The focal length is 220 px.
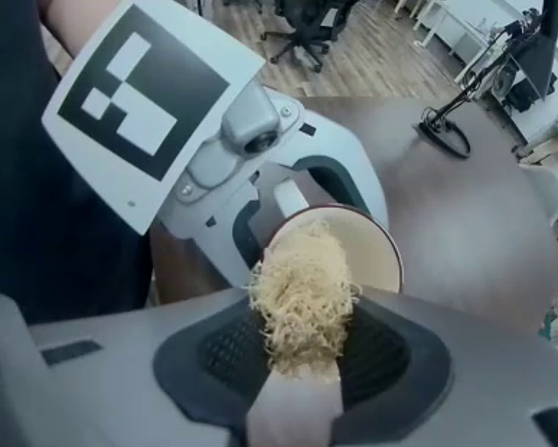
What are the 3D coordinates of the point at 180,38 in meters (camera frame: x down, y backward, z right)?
(-0.073, -0.067, -0.044)

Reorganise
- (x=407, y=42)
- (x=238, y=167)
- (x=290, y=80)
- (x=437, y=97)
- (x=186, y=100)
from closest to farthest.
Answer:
(x=186, y=100) < (x=238, y=167) < (x=290, y=80) < (x=437, y=97) < (x=407, y=42)

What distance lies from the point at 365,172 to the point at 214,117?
99 millimetres

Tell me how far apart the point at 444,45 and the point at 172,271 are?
16.766ft

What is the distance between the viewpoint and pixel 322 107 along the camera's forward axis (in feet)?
1.427

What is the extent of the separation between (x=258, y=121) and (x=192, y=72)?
0.036 m

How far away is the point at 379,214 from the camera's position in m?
0.144

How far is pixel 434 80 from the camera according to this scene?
195.8 centimetres

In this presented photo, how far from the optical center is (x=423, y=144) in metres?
0.453

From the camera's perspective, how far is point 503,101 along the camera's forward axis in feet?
6.138

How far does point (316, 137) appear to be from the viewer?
0.399ft

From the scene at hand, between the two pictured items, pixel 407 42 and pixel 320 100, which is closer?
pixel 320 100

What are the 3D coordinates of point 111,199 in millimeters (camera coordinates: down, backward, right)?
(-8, -91, -78)

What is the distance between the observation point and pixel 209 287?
30.4 cm

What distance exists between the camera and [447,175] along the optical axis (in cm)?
43.7

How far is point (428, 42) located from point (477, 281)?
14.281 feet

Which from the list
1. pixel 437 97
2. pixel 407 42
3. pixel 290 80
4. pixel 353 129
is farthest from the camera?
pixel 407 42

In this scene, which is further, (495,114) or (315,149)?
(495,114)

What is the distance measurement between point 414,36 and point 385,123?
3.929m

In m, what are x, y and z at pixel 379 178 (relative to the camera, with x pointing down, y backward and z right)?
(-0.087, -0.399, 0.202)

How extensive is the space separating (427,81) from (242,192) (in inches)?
120.06

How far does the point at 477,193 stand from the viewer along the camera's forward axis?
1.439ft

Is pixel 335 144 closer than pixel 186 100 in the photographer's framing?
No
